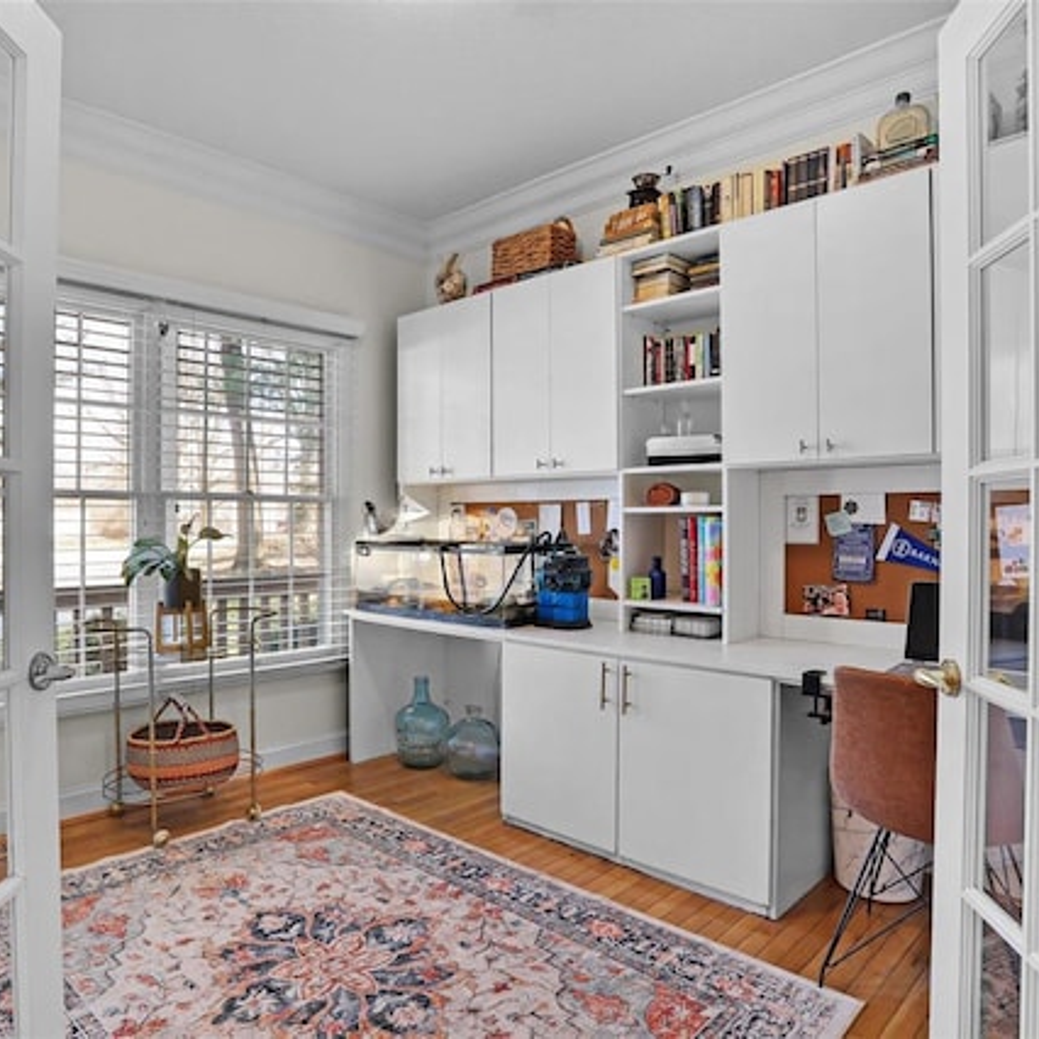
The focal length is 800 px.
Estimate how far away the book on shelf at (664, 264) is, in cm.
299.1
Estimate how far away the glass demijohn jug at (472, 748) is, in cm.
359.8
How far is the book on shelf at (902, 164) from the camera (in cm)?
243.2
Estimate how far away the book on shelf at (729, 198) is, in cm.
283.8
